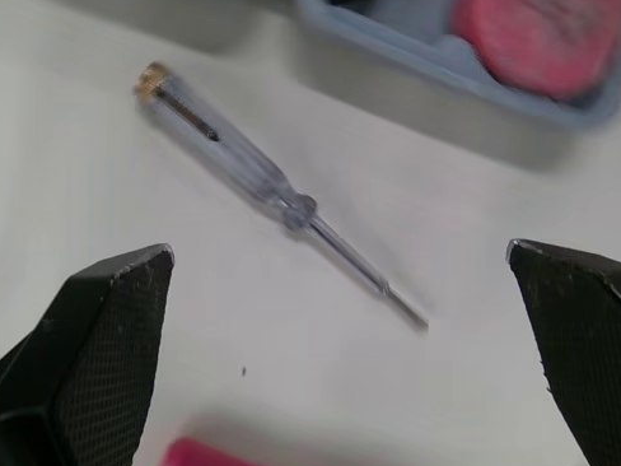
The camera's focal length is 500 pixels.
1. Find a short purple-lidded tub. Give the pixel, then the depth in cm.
not in view
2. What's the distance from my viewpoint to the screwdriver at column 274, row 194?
16.4 centimetres
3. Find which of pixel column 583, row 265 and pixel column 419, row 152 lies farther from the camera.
pixel column 419, row 152
